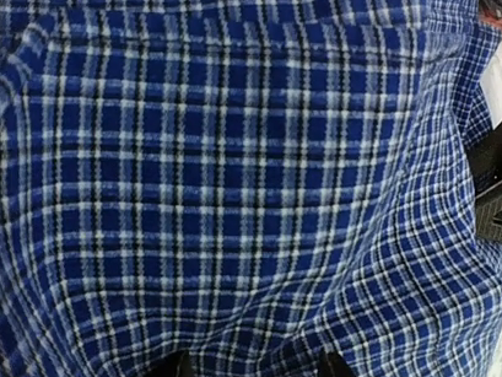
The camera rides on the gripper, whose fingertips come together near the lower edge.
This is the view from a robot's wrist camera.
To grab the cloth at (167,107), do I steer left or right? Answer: left
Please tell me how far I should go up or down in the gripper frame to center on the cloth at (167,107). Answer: 0.063 m up
